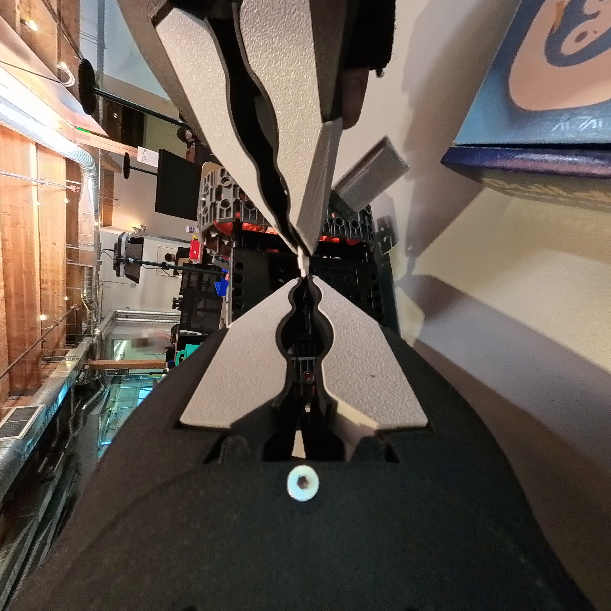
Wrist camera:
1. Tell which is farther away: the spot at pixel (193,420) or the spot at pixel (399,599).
The spot at pixel (193,420)
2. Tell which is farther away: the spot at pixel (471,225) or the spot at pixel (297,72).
The spot at pixel (471,225)
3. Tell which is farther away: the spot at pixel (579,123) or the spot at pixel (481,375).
The spot at pixel (481,375)
